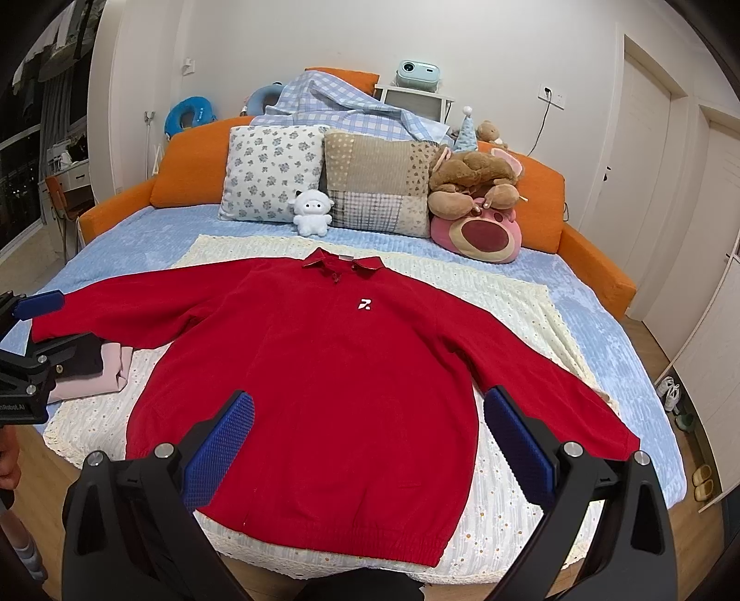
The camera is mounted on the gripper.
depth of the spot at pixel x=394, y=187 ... 893 millimeters
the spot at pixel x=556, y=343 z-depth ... 555 millimeters
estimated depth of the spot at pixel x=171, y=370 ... 403 millimeters
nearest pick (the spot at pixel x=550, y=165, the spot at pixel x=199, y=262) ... the spot at pixel x=199, y=262
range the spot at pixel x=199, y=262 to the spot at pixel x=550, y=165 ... 1637 millimeters
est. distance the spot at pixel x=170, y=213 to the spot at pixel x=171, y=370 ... 982 millimeters
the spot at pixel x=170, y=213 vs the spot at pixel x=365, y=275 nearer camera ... the spot at pixel x=365, y=275
